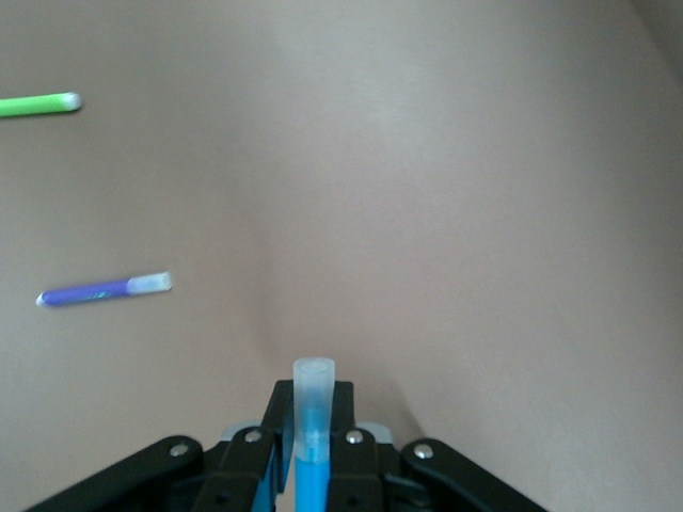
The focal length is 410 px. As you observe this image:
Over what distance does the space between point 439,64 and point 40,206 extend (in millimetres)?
397

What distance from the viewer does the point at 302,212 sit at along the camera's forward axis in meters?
0.360

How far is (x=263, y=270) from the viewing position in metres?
0.364

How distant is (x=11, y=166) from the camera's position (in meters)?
0.406

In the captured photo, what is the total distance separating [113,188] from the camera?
38.8cm

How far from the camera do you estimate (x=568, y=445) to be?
0.323 metres

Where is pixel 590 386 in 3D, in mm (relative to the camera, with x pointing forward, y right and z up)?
(321, 194, -101)

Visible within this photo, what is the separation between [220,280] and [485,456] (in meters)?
0.268

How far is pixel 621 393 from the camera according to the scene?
318mm

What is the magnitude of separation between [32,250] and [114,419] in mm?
184

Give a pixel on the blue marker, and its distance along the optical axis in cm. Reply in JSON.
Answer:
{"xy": [311, 448], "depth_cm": 14.4}

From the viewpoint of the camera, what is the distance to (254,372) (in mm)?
363

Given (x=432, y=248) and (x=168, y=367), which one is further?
(x=168, y=367)

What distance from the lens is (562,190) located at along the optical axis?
12.90 inches

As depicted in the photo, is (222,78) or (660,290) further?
(222,78)

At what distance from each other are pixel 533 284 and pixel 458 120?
14.7cm

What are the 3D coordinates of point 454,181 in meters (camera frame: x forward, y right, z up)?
(0.341, 0.091, 0.063)

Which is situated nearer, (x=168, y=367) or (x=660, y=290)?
(x=660, y=290)
